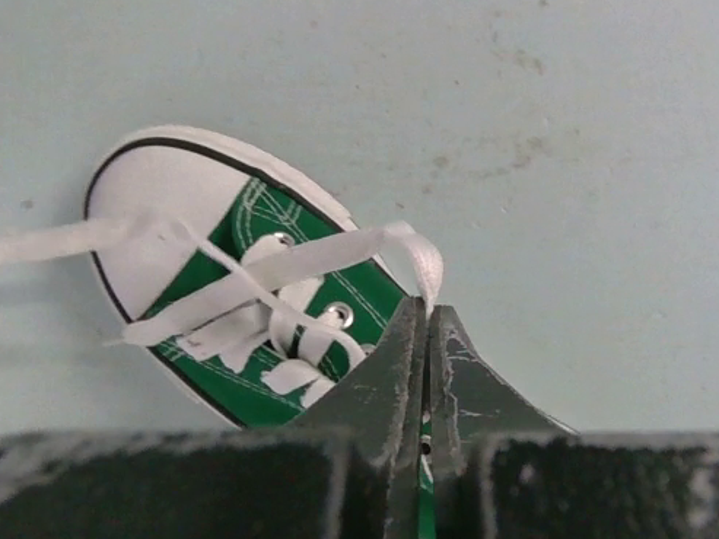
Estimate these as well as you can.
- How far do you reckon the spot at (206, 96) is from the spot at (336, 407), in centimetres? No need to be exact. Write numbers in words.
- twenty-two centimetres
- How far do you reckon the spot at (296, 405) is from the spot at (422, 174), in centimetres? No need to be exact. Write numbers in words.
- eleven centimetres
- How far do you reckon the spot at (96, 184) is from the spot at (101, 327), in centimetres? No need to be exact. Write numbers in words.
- seven centimetres
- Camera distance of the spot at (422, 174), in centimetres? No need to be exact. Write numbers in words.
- twenty-seven centimetres
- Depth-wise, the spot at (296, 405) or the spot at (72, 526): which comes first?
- the spot at (72, 526)
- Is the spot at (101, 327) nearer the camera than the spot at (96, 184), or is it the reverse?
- the spot at (96, 184)
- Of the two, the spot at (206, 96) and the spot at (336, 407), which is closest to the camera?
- the spot at (336, 407)
